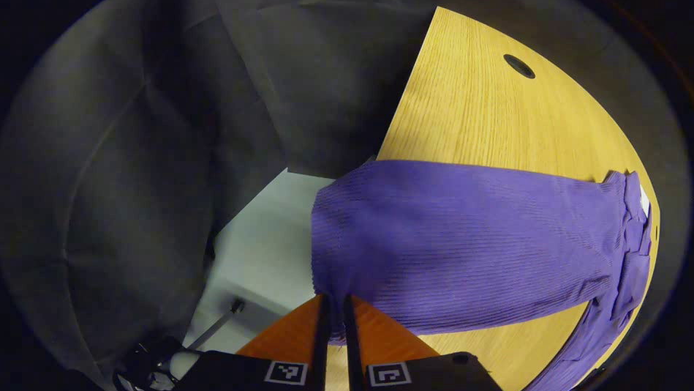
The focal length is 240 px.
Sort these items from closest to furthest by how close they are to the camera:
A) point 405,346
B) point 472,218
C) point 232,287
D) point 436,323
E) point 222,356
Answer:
point 222,356, point 405,346, point 436,323, point 472,218, point 232,287

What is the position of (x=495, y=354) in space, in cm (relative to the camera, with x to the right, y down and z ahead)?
(14.7, 16.9, 13.9)

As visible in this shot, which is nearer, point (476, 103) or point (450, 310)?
point (450, 310)

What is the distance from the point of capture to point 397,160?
0.588 feet

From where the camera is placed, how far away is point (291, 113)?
0.60 meters

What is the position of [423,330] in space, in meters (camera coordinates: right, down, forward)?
(0.056, 0.107, 0.134)

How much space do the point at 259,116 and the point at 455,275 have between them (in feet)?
2.10

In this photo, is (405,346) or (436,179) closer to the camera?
(405,346)

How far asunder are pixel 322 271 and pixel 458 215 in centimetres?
11.1

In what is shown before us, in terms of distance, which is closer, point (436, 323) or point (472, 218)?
point (436, 323)

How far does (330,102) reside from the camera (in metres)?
0.52

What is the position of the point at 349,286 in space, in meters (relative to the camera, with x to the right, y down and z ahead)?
(0.002, 0.070, 0.148)

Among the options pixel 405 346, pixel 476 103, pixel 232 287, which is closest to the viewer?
pixel 405 346

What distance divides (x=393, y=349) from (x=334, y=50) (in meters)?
0.50

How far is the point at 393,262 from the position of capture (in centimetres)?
15.2

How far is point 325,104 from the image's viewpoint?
1.753 feet

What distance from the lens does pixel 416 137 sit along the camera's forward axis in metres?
0.19

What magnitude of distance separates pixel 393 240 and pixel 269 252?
76.0cm

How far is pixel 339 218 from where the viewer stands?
16.2cm

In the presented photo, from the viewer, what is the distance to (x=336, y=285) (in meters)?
0.15

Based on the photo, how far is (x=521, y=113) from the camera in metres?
0.21

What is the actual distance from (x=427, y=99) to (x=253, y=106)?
1.663 feet
